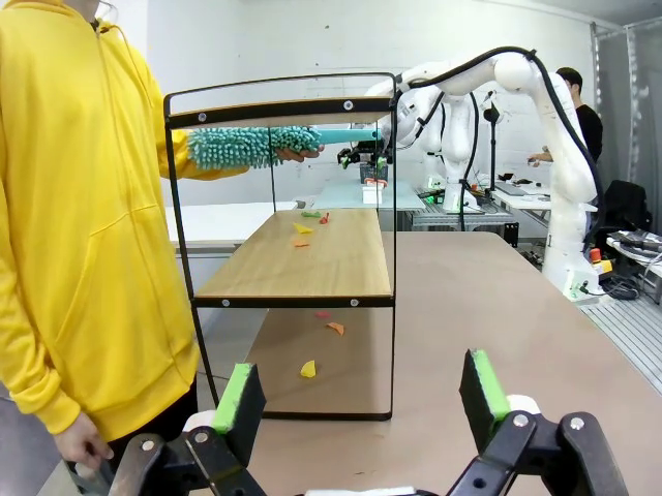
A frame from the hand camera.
The actual distance between point [381, 48] and point [612, 242] is close to 292 cm.
From the lens, point [210, 217] is about 148 cm away.
The additional distance from the camera to point [628, 103], beyond point [307, 273], is 226 cm.
Looking at point [408, 244] and point [171, 53], what sits nearer the lens is point [408, 244].
